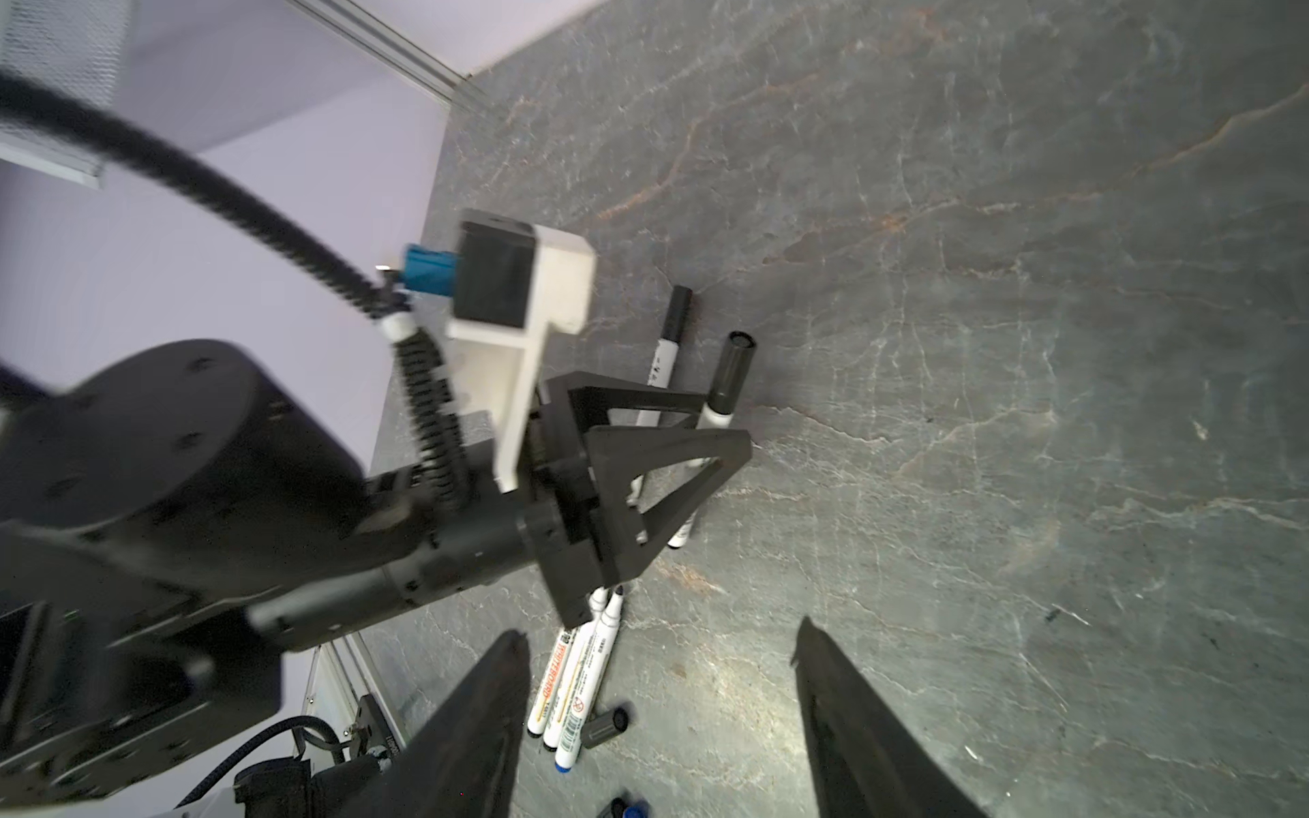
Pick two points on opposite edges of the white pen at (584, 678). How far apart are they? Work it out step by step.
Actual size ~ 11.3 cm
Edges: (556, 767), (610, 598)
Size in the image = sqrt((610 - 556)**2 + (767 - 598)**2) = 177 px
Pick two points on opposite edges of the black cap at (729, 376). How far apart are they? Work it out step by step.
Actual size ~ 3.6 cm
Edges: (717, 413), (745, 333)
Size in the image = sqrt((745 - 717)**2 + (413 - 333)**2) = 85 px
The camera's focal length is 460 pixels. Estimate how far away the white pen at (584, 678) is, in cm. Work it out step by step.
Distance = focal length * actual size / size in the image = 460 * 11.3 / 177 = 29.4 cm
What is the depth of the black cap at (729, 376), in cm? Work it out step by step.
Distance = focal length * actual size / size in the image = 460 * 3.6 / 85 = 19.5 cm
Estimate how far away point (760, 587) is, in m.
0.242
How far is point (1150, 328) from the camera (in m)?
0.161
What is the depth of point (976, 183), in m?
0.203
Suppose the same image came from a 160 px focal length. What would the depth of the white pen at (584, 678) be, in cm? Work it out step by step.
Distance = focal length * actual size / size in the image = 160 * 11.3 / 177 = 10.2 cm
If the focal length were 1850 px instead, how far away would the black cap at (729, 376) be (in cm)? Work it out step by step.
Distance = focal length * actual size / size in the image = 1850 * 3.6 / 85 = 78.4 cm
